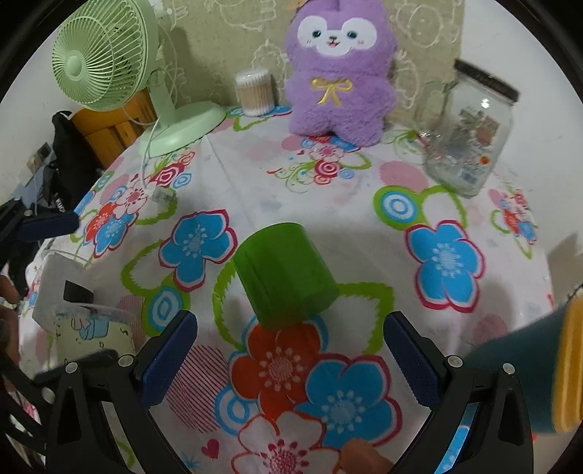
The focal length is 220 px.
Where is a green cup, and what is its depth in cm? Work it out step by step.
Location: (286, 271)
Endpoints: (245, 292), (321, 257)
Size in the image = sqrt((321 - 245)^2 + (292 - 257)^2) = 84 px
True size ≈ 4.6 cm
Depth = focal length * true size / size in the image = 220 * 4.6 / 84 = 12.0 cm
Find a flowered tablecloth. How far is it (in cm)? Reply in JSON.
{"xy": [254, 190], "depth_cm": 21.4}
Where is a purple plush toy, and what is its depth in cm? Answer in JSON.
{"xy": [339, 69], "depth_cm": 17.5}
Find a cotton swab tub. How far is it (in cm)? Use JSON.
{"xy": [254, 93], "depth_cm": 28.2}
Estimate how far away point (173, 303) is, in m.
0.16
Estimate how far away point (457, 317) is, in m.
0.13
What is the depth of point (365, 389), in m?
0.11
